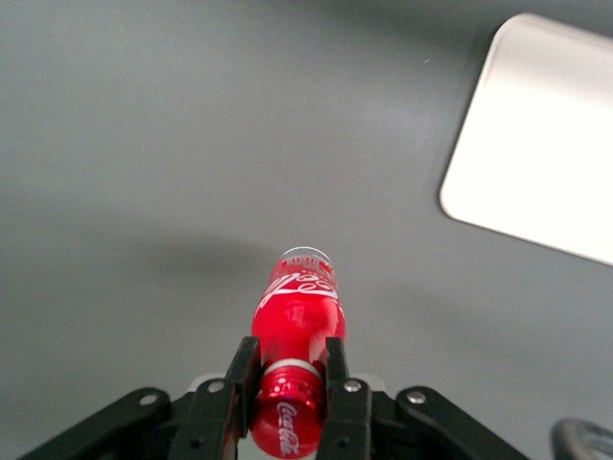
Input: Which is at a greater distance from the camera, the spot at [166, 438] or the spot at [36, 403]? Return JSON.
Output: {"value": "spot at [36, 403]"}
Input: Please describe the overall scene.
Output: A black gripper at the bottom of the view is positioned around a red Coca-Cola bottle. The background is a plain grey surface, and a pale, flat object with rounded corners is partly visible at the upper right.
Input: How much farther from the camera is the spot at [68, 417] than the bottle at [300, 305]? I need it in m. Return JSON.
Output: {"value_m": 0.385}
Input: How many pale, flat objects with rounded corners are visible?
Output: There is one such object visible.
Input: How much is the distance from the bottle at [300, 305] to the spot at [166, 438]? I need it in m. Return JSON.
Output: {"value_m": 0.091}
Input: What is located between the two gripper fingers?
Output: A red object with white lettering is between the two gripper fingers.
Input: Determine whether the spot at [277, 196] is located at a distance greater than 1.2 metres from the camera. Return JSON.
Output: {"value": false}
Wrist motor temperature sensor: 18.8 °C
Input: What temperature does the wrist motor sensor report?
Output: It reports 18.8 °C.
